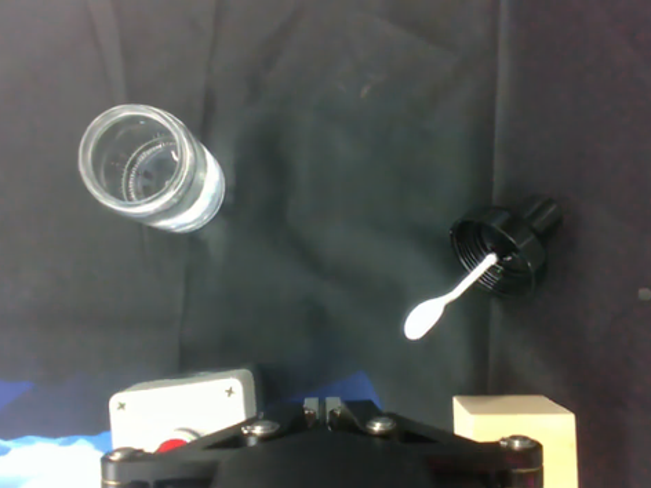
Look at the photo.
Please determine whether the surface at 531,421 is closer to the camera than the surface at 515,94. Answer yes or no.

Yes

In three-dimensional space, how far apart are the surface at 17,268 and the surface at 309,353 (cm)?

The estimated distance from the surface at 309,353 to the surface at 17,268 is 21.2 cm.

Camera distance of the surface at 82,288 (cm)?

The camera is separated from the surface at 82,288 by 43.7 cm.

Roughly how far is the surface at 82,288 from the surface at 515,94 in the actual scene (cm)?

The direct distance between the surface at 82,288 and the surface at 515,94 works out to 33.4 cm.

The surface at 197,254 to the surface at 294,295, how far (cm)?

Taking depth into account, the surface at 197,254 and the surface at 294,295 are 7.4 cm apart.

